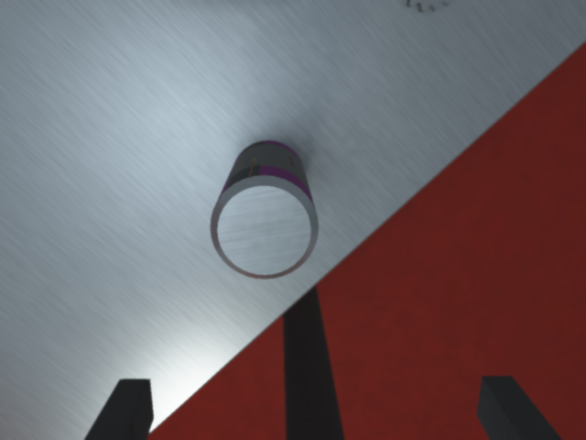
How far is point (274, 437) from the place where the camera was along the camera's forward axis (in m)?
1.553

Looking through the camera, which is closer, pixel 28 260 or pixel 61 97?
pixel 61 97

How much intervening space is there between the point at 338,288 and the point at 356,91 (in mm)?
1101

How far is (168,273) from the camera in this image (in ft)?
1.277

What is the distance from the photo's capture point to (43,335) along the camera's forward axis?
15.79 inches

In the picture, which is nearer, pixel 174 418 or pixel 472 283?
pixel 472 283

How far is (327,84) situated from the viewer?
1.156ft

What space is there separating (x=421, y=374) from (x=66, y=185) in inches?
53.36

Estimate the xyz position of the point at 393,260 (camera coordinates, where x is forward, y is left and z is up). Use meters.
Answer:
(1.397, -0.279, -0.114)

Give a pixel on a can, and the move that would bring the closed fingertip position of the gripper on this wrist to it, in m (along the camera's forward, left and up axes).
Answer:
[265,213], offset (0.077, 0.021, 0.060)

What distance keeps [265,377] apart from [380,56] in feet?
4.229

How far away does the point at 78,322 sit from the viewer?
0.399 metres

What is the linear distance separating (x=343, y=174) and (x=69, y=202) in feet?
0.670

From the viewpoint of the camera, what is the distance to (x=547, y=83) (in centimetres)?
127.2

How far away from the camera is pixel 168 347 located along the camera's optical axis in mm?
408

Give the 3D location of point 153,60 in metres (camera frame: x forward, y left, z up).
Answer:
(0.344, 0.096, 0.109)

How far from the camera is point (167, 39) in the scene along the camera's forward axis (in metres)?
0.341
